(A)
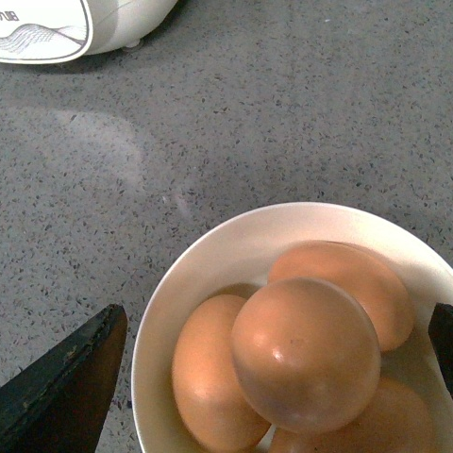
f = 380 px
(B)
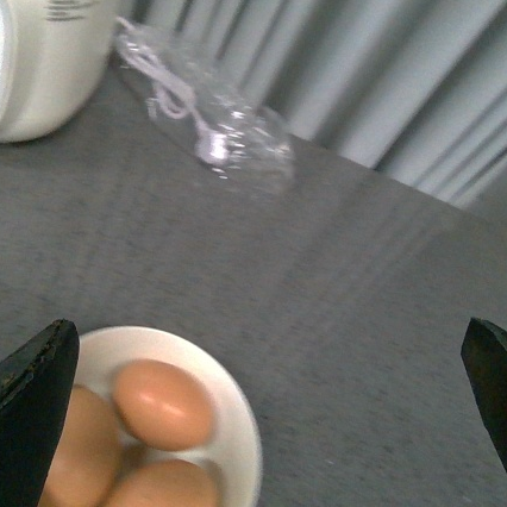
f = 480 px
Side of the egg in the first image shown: right.
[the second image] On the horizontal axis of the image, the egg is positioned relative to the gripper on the left.
